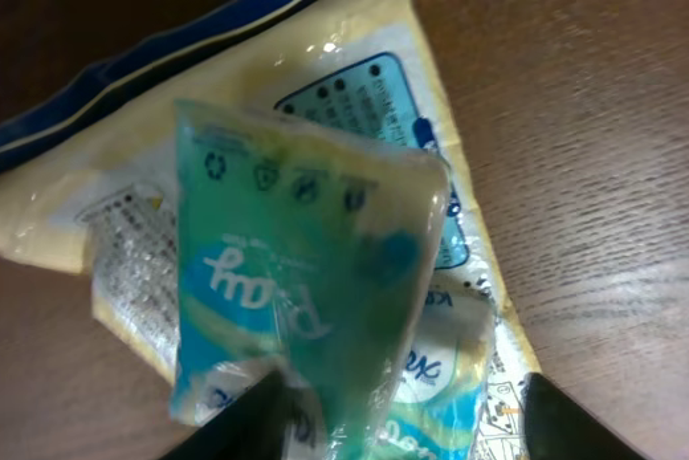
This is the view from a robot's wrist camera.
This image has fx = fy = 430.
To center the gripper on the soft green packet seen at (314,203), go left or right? left
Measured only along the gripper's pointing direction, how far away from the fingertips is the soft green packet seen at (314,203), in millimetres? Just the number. 8
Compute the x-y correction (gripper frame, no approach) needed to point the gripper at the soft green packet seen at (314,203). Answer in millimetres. left by 17, up by 42
